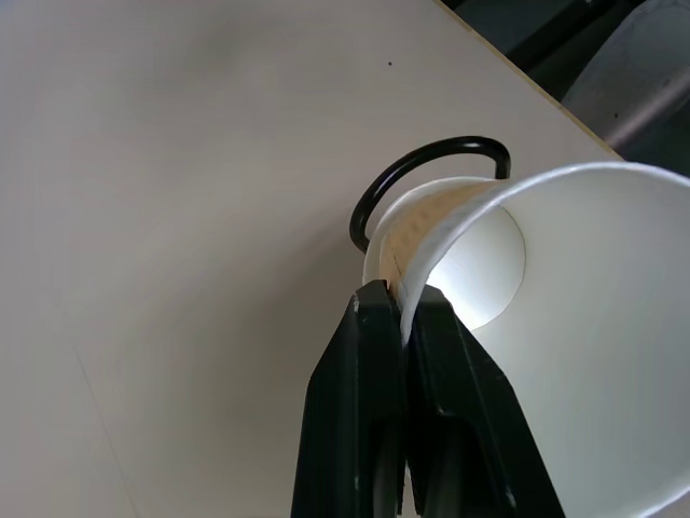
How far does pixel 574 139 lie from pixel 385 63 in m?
0.140

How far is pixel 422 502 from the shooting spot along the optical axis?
67 millimetres

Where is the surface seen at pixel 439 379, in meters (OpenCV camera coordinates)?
(0.014, 0.018, 0.063)

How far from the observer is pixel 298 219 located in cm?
30.4

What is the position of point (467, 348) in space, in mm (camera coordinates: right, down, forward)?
(19, 14, 68)

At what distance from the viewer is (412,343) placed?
0.071m

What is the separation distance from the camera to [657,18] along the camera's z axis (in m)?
0.439

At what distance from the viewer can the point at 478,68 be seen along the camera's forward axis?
0.949 feet

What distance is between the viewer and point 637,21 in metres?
0.451

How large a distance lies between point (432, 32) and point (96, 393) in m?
0.363

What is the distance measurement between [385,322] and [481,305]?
10.8 cm

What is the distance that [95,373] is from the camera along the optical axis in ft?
1.042

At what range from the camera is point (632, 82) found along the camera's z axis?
0.451 meters

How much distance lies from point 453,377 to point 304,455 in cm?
2.4

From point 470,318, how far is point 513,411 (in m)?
0.110

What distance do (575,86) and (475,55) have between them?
0.267m

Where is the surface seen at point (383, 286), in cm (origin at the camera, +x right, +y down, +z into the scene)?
(0.7, 0.5, 8.4)

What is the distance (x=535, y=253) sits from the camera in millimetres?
155
